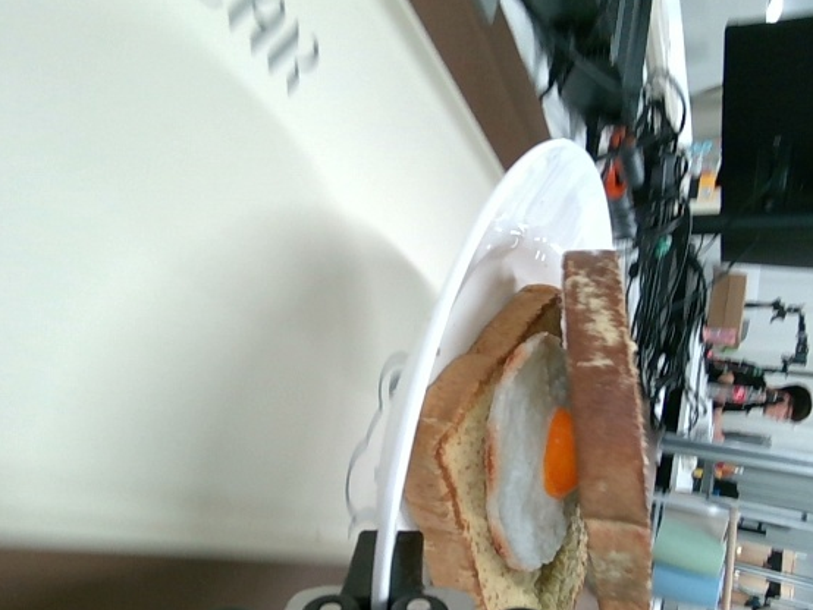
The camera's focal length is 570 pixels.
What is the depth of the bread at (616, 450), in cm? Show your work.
Actual span ≈ 1.7 cm
Endpoints: (577, 455), (644, 448)
Span in the image = sqrt((644 - 577)^2 + (455 - 448)^2) = 67 px
Depth = focal length * actual span / span in the image = 570 * 1.7 / 67 = 14.5 cm
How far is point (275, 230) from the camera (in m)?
0.229
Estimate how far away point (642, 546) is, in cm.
15.6
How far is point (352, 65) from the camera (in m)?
0.261
